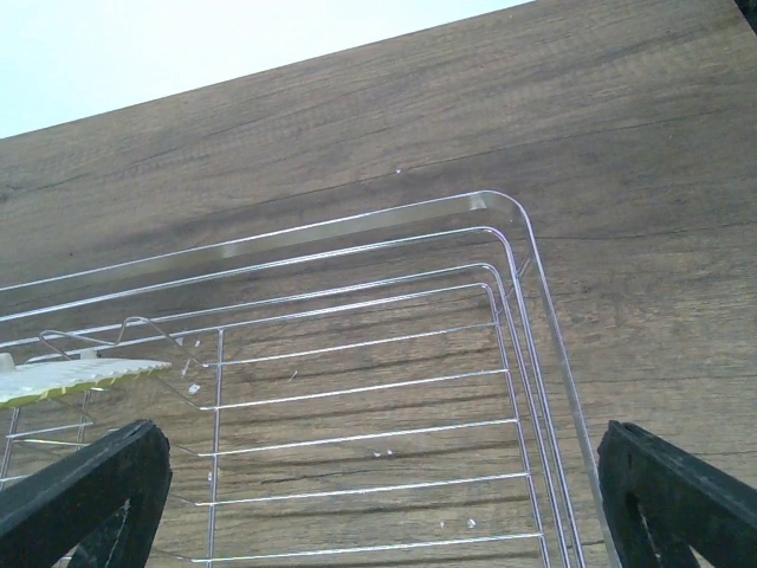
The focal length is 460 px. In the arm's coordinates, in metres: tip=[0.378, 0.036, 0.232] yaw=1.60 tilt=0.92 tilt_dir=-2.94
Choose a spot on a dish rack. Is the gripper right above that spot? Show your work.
Dish rack: pixel (353, 411)
Spot straight below the gripper: (455, 492)
Offset right in the picture ≈ -0.067 m
Offset up in the picture ≈ 0.051 m
Picture right, in the arm's axes = (cos(yaw), sin(yaw)) = (cos(1.60), sin(1.60)) = (-0.029, 1.000)
Picture up, in the arm's axes = (-sin(yaw), cos(yaw)) = (-1.000, -0.029)
Move = offset right * picture right + offset up * picture up = -0.067 * (-0.029, 1.000) + 0.051 * (-1.000, -0.029) = (-0.049, -0.068) m
Target = tip + move = (0.378, 0.036) + (-0.049, -0.068) = (0.329, -0.032) m
Distance to move = sqrt((-0.049)^2 + (-0.068)^2) = 0.084 m
Lined up (within 0.02 m)? 0.084 >= 0.02, so no
